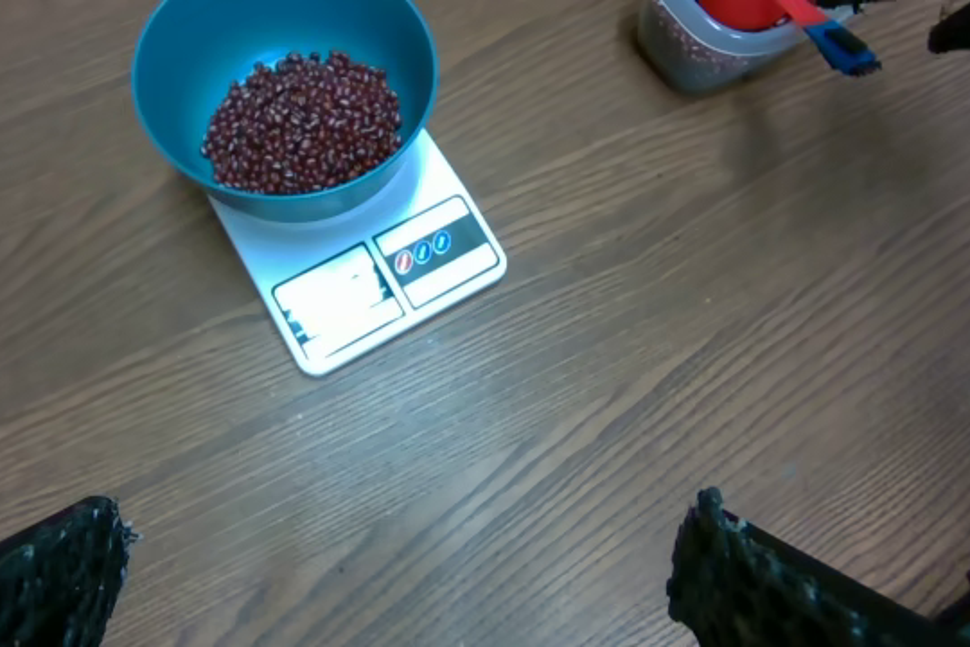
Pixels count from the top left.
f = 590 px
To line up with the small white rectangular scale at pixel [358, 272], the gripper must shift left.
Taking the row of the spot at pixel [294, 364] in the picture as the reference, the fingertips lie below it.
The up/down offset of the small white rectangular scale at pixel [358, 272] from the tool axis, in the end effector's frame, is 6.2 cm down.
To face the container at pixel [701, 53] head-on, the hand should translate 20.1 cm to the right and 6.5 cm up.
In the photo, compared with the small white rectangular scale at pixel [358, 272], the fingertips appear lower.
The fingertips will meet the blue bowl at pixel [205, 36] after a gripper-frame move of 12.6 cm to the left, 7.4 cm up and 32.7 cm forward.
